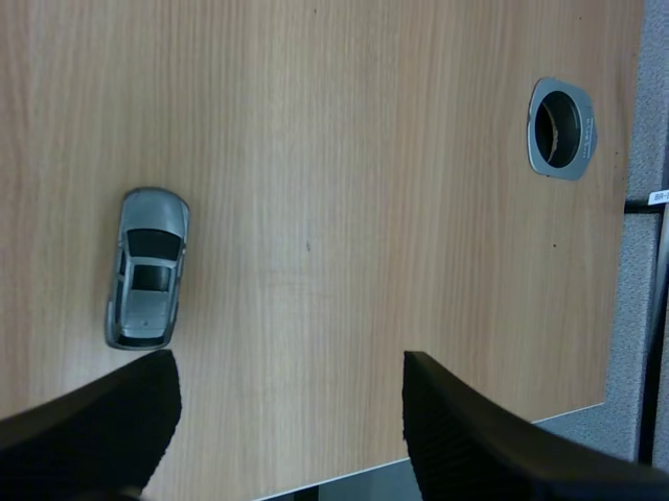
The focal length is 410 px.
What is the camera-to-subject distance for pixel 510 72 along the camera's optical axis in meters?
0.269

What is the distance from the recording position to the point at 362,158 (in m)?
0.222

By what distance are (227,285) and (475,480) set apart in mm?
148

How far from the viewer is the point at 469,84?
9.97 inches

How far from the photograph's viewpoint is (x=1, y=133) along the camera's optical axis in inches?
5.85

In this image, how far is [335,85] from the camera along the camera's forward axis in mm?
210

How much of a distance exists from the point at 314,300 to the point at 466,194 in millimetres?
123

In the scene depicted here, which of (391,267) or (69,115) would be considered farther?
(391,267)

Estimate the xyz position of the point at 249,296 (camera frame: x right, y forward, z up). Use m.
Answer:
(-0.043, 0.198, -0.021)

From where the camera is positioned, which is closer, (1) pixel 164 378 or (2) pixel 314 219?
(1) pixel 164 378

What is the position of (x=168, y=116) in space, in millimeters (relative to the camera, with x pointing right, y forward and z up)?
(-73, 175, 60)

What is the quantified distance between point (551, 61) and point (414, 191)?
0.156 m

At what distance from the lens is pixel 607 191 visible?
334 mm

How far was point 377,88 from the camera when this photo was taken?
22.2cm

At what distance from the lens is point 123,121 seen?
167mm

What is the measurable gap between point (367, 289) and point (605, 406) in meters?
0.285

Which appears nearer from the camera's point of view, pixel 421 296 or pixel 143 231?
pixel 143 231
